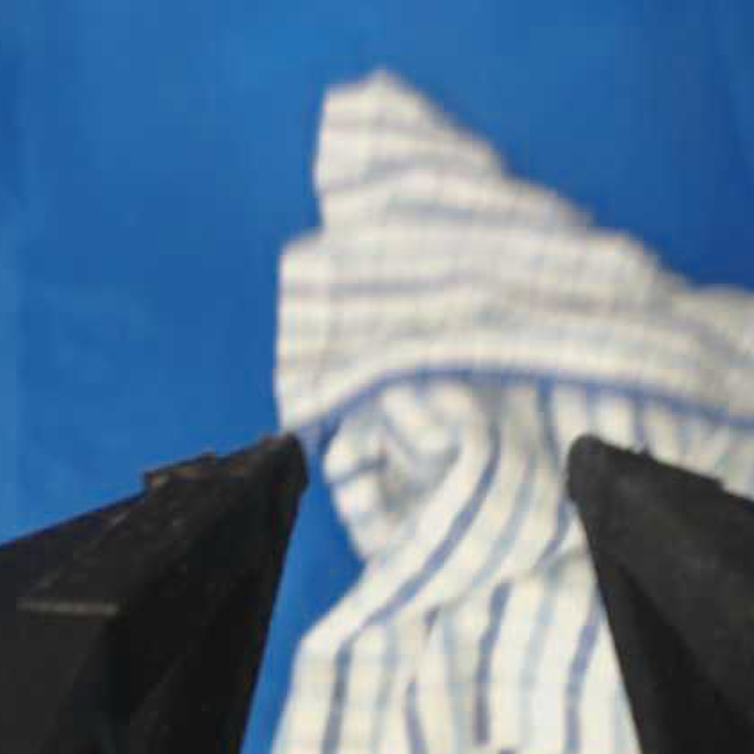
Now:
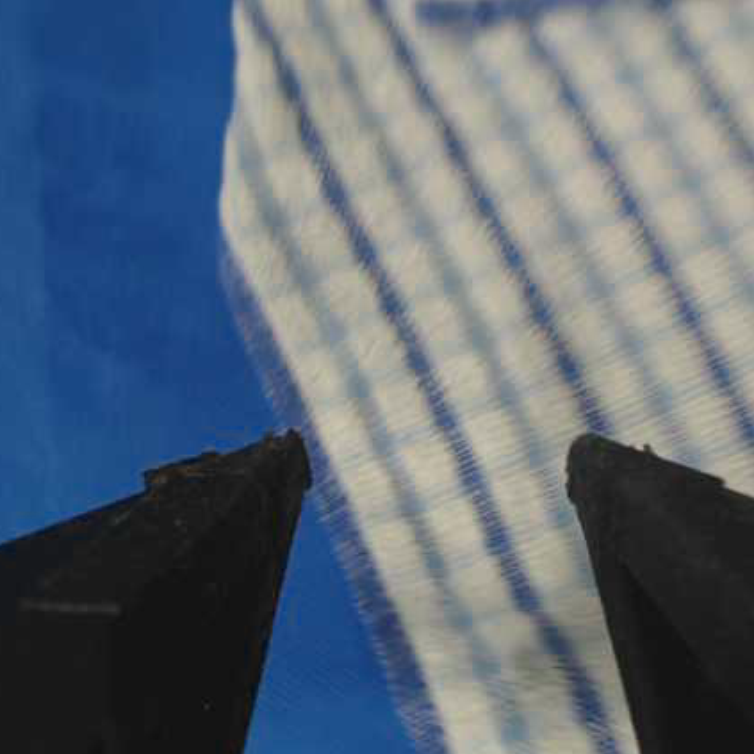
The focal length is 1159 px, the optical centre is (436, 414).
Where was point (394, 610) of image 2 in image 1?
hidden
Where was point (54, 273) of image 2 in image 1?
[25, 412]
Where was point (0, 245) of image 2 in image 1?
out of view
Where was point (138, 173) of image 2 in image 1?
[84, 351]
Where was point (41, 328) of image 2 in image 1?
[14, 447]
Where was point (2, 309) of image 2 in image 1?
out of view
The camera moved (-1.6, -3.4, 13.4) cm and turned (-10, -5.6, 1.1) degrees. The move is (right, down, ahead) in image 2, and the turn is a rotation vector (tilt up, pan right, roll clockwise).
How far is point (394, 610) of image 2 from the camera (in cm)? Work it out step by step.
In image 1: hidden, so can't triangulate
Depth ≈ 22.4 cm
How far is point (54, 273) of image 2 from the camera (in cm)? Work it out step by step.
In image 1: (25, 412)
Lens distortion: small
Corrected for the turn = (25, 412) rotated by (10, 5.6, -1.1) degrees = (142, 217)
Disparity in x = 142 − 54 = 88 px
Pixels from centre = 142 − 436 = -294 px
Depth = (focal length × move right − pixels from centre × move ahead) / disparity = (1159 × (-1.6) − (-294) × 13.4) / 88 = (-1854.4 − (-3939.6)) / 88 = 2085.2 / 88 = 23.7 cm
